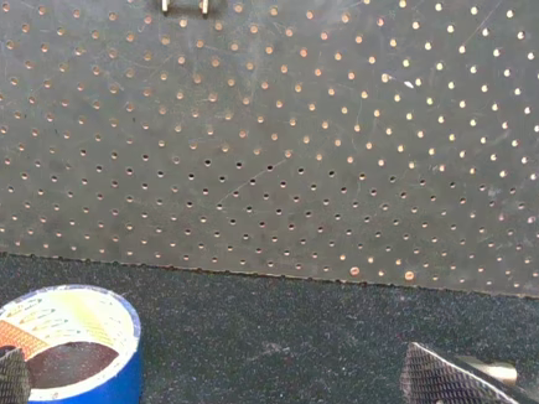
(1) To nudge the tape roll near (71, 322) with the gripper, which way should the gripper head, left or right, from the camera's view?
Solution: left
(2) Which direction, right or left, would the tape roll near (71, 322) travel in this view if relocated farther from the gripper on the same side?
Solution: left
